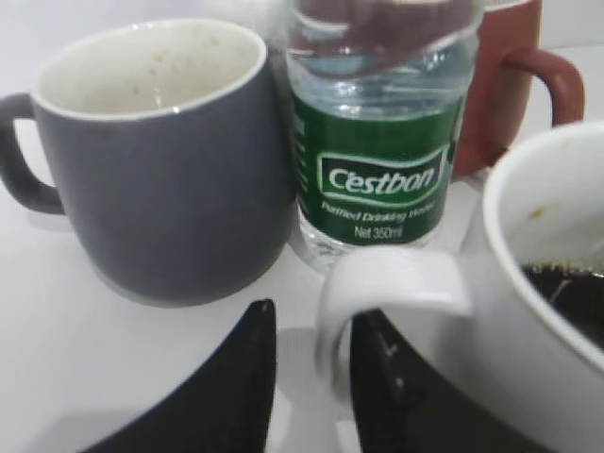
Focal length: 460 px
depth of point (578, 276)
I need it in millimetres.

The depth is 138 millimetres.

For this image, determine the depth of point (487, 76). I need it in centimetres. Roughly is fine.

About 19 centimetres.

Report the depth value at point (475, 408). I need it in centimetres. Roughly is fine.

Depth: 7 centimetres.

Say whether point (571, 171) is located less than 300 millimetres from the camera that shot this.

Yes.

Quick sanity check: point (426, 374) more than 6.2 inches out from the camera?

No.

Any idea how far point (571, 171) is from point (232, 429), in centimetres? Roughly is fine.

Close to 10 centimetres.

